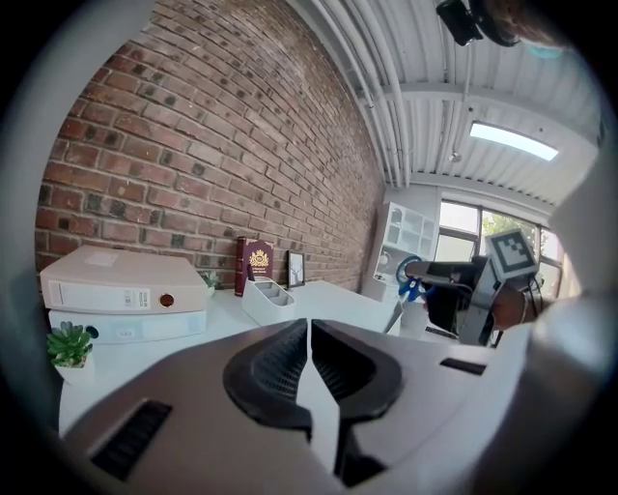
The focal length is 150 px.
**What distance is the white container at (x=266, y=299) from the camera at in centimetres? Just the number.**
38

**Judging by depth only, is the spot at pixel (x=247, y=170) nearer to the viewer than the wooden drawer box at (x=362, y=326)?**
not in frame

